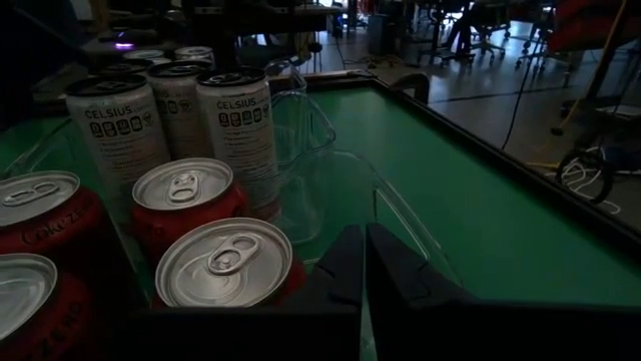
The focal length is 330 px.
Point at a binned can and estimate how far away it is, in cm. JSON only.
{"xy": [234, 98], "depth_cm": 23.6}
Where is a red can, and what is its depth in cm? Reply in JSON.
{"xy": [45, 325], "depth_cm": 12.1}
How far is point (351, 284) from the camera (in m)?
0.065
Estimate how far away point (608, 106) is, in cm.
281.0
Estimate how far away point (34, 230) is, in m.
0.162
